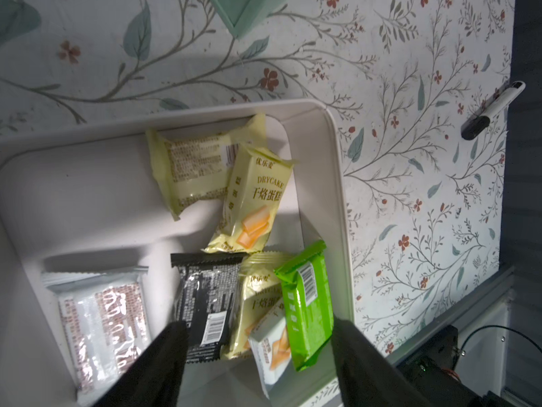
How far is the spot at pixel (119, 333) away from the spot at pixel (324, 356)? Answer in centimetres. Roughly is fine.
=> 16 centimetres
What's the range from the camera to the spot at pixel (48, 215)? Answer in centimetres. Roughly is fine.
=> 12 centimetres
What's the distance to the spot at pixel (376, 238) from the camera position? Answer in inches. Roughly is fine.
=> 10 inches
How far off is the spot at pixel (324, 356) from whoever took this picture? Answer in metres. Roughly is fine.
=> 0.20 metres
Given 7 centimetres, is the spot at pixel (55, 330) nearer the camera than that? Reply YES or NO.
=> NO
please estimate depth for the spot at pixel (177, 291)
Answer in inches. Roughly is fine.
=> 6 inches
